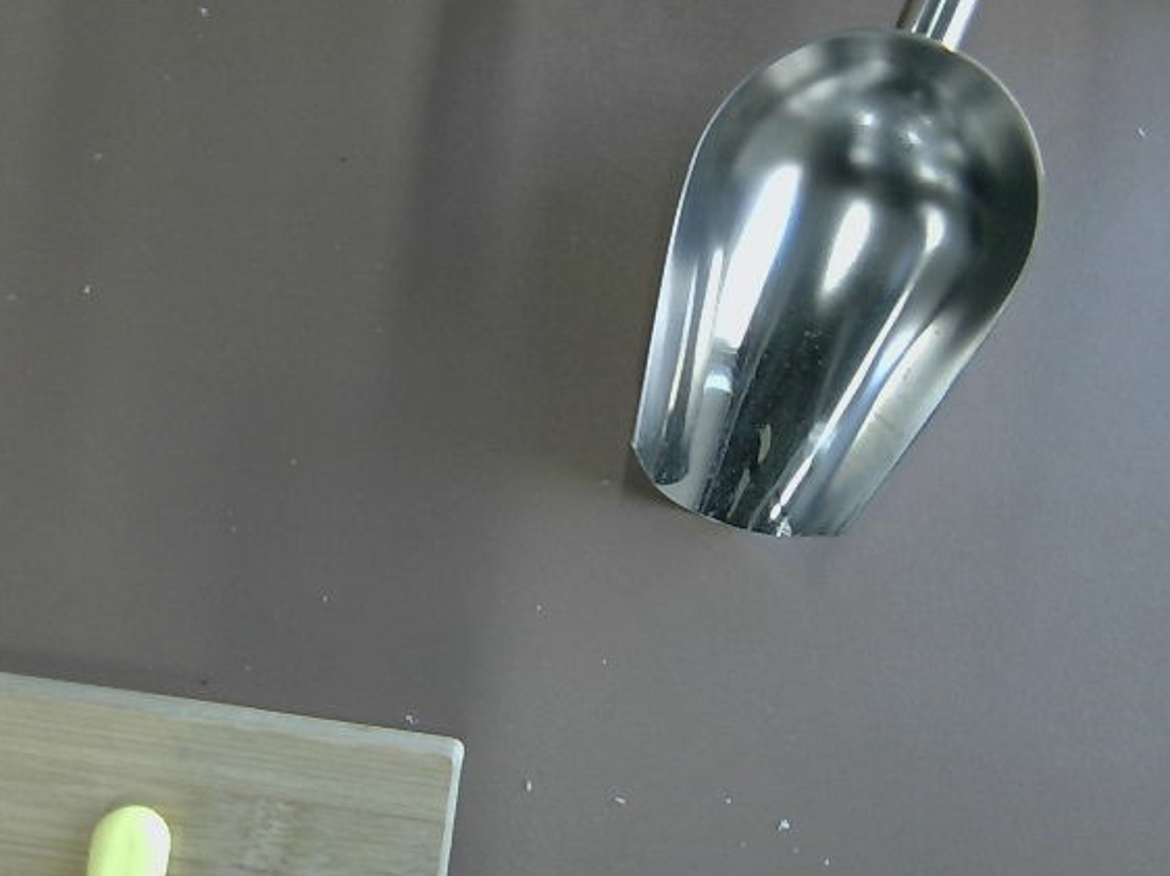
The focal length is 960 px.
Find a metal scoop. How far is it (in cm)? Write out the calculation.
Pixel: (840, 319)
Edge pixels: (690, 165), (1028, 257)
Apparent size = √((1028 - 690)² + (257 - 165)²) = 350 px
Physical size ≈ 9.6 cm
Depth = focal length × physical size / apparent size = 960 × 9.6 / 350 = 26.3 cm
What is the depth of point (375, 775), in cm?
28.8
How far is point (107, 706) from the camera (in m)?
0.288
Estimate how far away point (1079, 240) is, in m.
0.305
